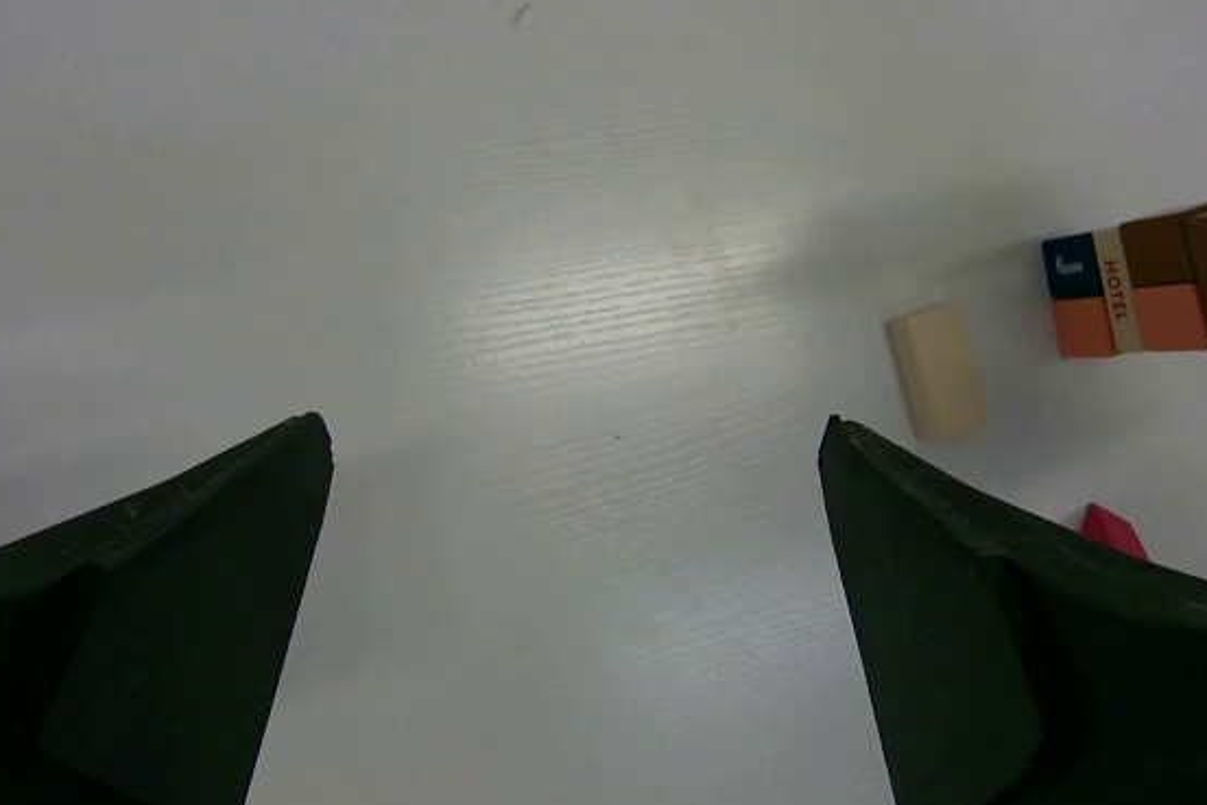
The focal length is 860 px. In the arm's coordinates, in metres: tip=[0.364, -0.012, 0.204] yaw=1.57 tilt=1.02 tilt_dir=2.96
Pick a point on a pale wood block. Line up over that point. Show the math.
Pale wood block: pixel (935, 358)
Going straight down, the gripper lands at: (452, 438)
Gap right in the picture ≈ 0.218 m
Gap up in the picture ≈ 0.034 m
Picture right, in the arm's axes = (cos(yaw), sin(yaw)) = (cos(1.57), sin(1.57)) = (0.001, 1.000)
Picture up, in the arm's axes = (-sin(yaw), cos(yaw)) = (-1.000, 0.001)
Move = gap right × picture right + gap up × picture up = 0.218 × (0.001, 1.000) + 0.034 × (-1.000, 0.001) = (-0.034, 0.218) m
New position = tip + move = (0.364, -0.012) + (-0.034, 0.218) = (0.330, 0.206) m
Distance to move = √((-0.034)² + 0.218²) = 0.221 m
Lined up to begin with (within 0.02 m)? 0.221 ≥ 0.02, so no
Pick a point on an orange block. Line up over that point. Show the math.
Orange block: pixel (1166, 310)
Going straight down, the gripper lands at: (452, 438)
Gap right in the picture ≈ 0.307 m
Gap up in the picture ≈ 0.053 m
Picture right, in the arm's axes = (cos(yaw), sin(yaw)) = (cos(1.57), sin(1.57)) = (0.001, 1.000)
Picture up, in the arm's axes = (-sin(yaw), cos(yaw)) = (-1.000, 0.001)
Move = gap right × picture right + gap up × picture up = 0.307 × (0.001, 1.000) + 0.053 × (-1.000, 0.001) = (-0.053, 0.307) m
New position = tip + move = (0.364, -0.012) + (-0.053, 0.307) = (0.311, 0.295) m
Distance to move = √((-0.053)² + 0.307²) = 0.312 m
Lined up to begin with (within 0.02 m)? 0.312 ≥ 0.02, so no
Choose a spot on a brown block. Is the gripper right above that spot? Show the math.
Brown block: pixel (1153, 243)
Going straight down, the gripper lands at: (452, 438)
Gap right in the picture ≈ 0.299 m
Gap up in the picture ≈ 0.083 m
Picture right, in the arm's axes = (cos(yaw), sin(yaw)) = (cos(1.57), sin(1.57)) = (0.001, 1.000)
Picture up, in the arm's axes = (-sin(yaw), cos(yaw)) = (-1.000, 0.001)
Move = gap right × picture right + gap up × picture up = 0.299 × (0.001, 1.000) + 0.083 × (-1.000, 0.001) = (-0.083, 0.299) m
New position = tip + move = (0.364, -0.012) + (-0.083, 0.299) = (0.281, 0.287) m
Distance to move = √((-0.083)² + 0.299²) = 0.310 m
Lined up (within 0.02 m)? 0.310 ≥ 0.02, so no
